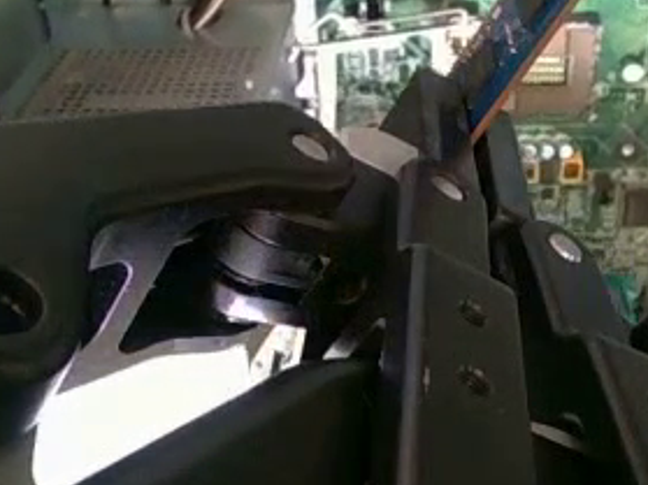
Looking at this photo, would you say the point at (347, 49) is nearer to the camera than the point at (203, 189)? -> no
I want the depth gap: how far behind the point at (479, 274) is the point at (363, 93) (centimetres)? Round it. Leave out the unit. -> 26
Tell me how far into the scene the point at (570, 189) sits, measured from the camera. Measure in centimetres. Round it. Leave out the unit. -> 38
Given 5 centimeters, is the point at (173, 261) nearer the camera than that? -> no
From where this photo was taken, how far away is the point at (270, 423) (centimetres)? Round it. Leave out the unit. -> 8
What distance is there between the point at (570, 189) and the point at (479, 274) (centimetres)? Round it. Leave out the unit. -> 30
